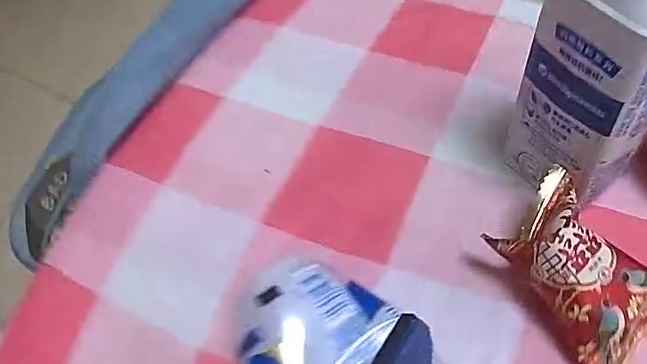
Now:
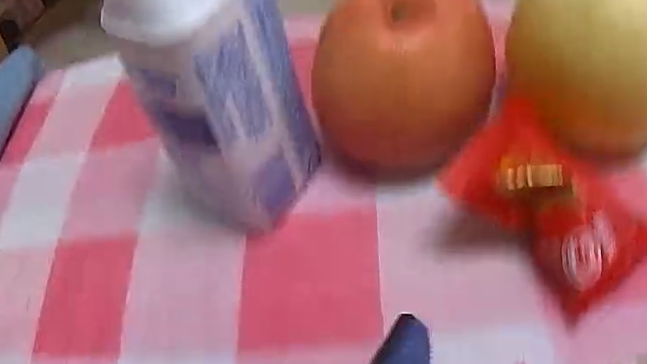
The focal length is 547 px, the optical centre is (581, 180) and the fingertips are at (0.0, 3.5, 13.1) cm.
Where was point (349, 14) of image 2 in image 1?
out of view
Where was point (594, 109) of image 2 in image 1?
out of view
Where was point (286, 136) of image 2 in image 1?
[639, 142]
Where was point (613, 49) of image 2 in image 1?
out of view
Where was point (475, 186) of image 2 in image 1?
out of view
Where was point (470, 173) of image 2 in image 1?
out of view
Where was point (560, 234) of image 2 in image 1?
out of view
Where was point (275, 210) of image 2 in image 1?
[593, 195]
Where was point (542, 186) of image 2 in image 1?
out of view
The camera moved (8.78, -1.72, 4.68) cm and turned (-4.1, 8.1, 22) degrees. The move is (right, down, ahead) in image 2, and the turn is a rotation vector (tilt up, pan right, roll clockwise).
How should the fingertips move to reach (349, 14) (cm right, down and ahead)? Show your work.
In image 1: out of view, so can't triangulate
Depth by eye ≈ 17.5 cm
Right of the camera ≈ -8.2 cm
Down from the camera ≈ -5.9 cm
From the fingertips = (right, down, depth) − fingertips = (-8.2, -5.9, 17.5) − (0.0, 3.5, 13.1) = (-8.2, -9.4, 4.4) cm
Is that point where the fingertips would close? no
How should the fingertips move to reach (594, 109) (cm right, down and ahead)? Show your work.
In image 1: out of view, so can't triangulate
Depth by eye ≈ 20.1 cm
Right of the camera = (x − centre x) × depth ÷ focal length = (594 − 581) × 20.1 ÷ 547 = 0.5 cm
Down from the camera = (y − centre y) × depth ÷ focal length = (109 − 180) × 20.1 ÷ 547 = -2.6 cm
From the fingertips = (right, down, depth) − fingertips = (0.5, -2.6, 20.1) − (0.0, 3.5, 13.1) = (0.5, -6.1, 7.0) cm
Is that point where the fingertips would close? no
